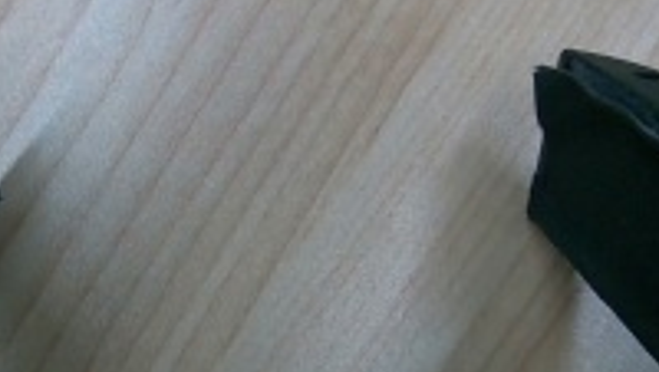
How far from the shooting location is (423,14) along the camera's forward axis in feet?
0.376

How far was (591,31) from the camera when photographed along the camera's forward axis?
11.8 centimetres

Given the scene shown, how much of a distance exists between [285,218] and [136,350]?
2.7 cm

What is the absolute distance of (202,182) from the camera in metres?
0.101

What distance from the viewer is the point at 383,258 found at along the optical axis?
0.334 ft

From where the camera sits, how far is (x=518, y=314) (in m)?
0.103

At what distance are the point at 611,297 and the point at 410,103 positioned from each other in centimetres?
3.9

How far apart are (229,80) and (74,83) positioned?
0.92 inches

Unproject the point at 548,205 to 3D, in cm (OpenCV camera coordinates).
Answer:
(2.8, 0.2, 9.9)

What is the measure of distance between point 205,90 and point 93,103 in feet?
0.055

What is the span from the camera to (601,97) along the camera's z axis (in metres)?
0.085

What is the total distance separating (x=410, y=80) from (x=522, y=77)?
17 mm

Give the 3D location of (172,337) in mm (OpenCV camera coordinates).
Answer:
(-21, 20, 94)

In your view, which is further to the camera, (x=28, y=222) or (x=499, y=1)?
(x=499, y=1)

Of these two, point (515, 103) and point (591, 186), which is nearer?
point (591, 186)

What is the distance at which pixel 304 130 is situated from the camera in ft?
0.348

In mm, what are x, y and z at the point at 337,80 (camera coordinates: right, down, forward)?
(1, -16, 109)

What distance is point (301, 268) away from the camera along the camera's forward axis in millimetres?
100

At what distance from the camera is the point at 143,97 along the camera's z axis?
10.4 centimetres
